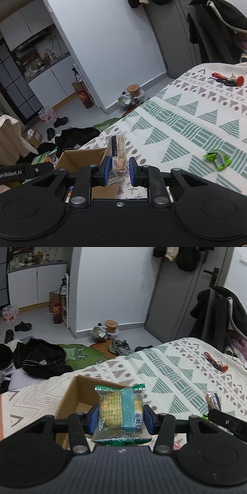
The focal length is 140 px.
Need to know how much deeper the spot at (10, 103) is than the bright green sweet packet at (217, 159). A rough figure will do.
207 cm
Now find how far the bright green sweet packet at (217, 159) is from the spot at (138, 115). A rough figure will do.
33 cm
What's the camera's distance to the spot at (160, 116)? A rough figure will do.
48 cm
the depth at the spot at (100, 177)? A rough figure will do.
9 cm
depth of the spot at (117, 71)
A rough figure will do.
143 cm
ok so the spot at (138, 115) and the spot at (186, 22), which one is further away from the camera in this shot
The spot at (186, 22)
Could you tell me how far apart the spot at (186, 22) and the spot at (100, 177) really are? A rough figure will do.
142 cm
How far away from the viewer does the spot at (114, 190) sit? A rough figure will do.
29 cm
